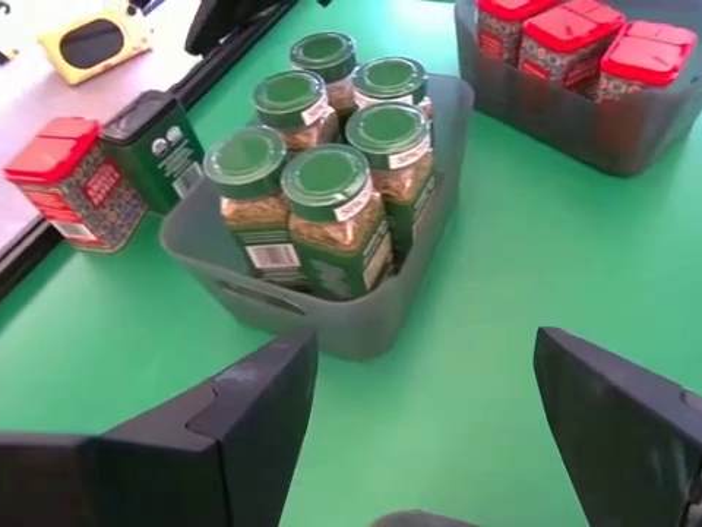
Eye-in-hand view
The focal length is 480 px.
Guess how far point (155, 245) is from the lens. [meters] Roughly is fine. About 0.38 meters from the camera.
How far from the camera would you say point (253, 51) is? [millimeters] Roughly 548 millimeters.
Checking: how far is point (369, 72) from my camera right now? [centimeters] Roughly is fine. Roughly 29 centimeters from the viewpoint.
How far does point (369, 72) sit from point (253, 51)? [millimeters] Somewhere around 314 millimeters.
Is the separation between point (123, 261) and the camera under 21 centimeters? no
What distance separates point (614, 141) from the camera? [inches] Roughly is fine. The camera is 13 inches from point (614, 141).
